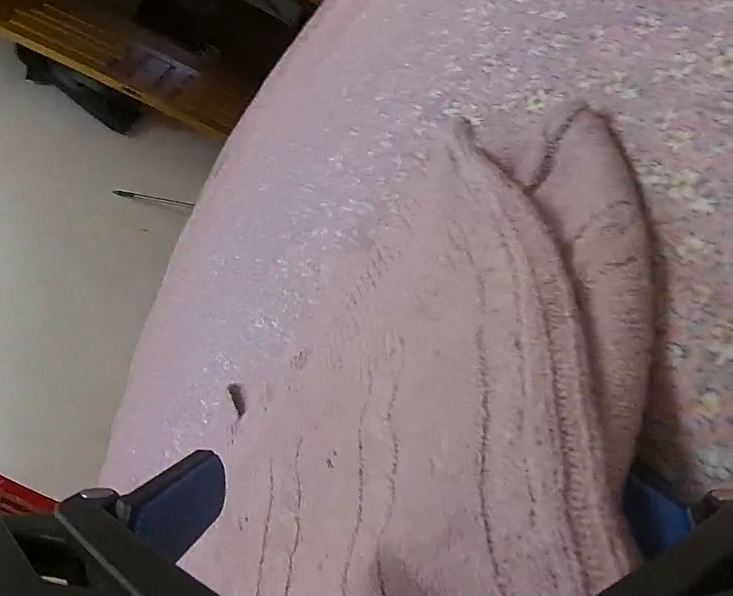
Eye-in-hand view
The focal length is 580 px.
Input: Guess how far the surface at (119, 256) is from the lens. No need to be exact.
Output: About 97 in.
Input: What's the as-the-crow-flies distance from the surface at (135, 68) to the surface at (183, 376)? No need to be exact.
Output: About 106 in.
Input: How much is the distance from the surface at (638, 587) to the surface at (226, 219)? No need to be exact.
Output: About 35 in.
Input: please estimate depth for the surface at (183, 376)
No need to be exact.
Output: About 27 in.
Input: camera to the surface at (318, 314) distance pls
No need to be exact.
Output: About 15 in.
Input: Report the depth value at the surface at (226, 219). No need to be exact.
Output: About 35 in.
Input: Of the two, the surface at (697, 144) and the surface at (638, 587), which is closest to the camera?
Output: The surface at (638, 587).
